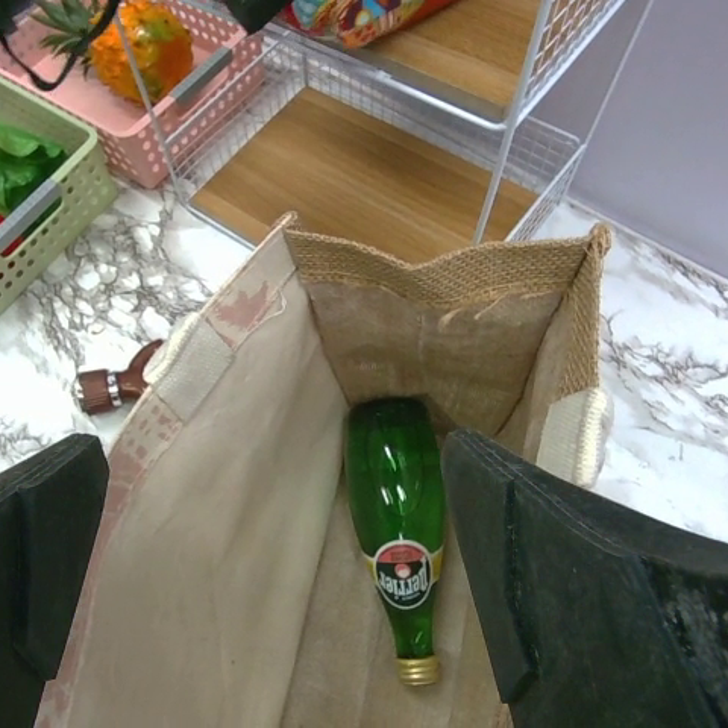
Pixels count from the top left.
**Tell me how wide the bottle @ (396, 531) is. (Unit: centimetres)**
about 5.6 centimetres

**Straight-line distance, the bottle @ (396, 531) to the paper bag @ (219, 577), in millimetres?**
about 129 millimetres

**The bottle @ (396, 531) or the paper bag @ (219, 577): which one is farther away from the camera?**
the bottle

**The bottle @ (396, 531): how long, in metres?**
about 0.187 metres

